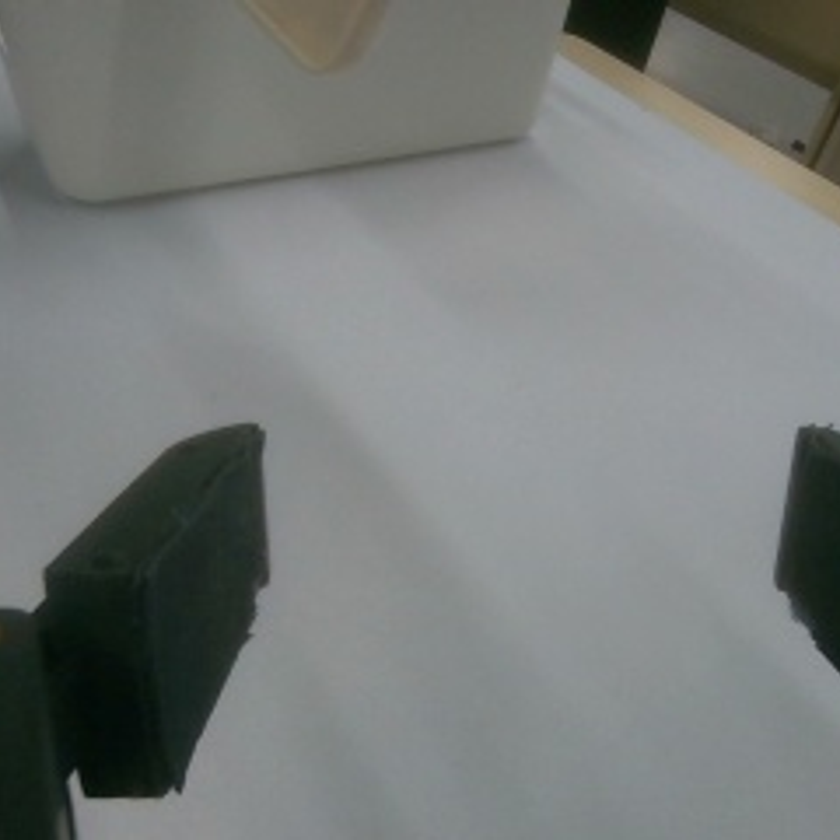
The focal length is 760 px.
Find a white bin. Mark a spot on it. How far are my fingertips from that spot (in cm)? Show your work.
Where the fingertips would meet: pixel (514, 463), depth ≈ 11.2 cm
White bin: pixel (180, 96), depth ≈ 32.2 cm
Forward = object depth - fingertip depth = 32.2 - 11.2 = 21.0 cm
Right of the fingertips ≈ -12.5 cm
Down from the fingertips ≈ -14.4 cm
Straight-line distance = √(forward² + right² + down²) = √(21.0² + (-12.5)² + (-14.4)²) = 28.4 cm
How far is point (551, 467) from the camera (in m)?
0.265
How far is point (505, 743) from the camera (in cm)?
19.4
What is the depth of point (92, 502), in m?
0.229
